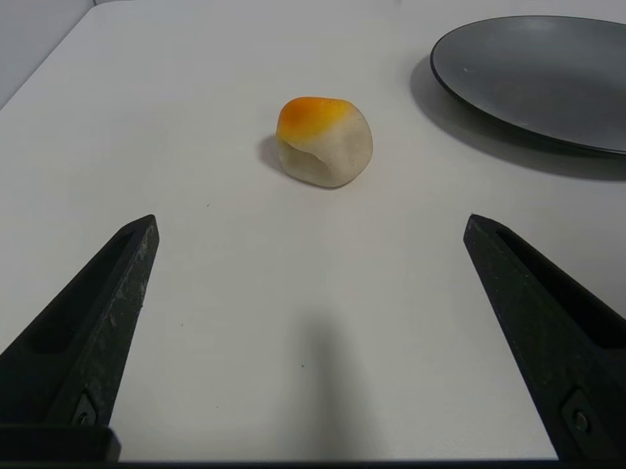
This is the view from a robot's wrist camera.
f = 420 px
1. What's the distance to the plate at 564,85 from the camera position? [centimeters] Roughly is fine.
43 centimeters
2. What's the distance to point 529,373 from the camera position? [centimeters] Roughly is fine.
11 centimeters
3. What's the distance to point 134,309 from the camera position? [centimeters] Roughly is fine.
11 centimeters
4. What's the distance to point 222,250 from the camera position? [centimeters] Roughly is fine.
28 centimeters
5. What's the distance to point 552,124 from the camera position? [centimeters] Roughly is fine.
38 centimeters
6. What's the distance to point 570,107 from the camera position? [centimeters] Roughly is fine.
40 centimeters
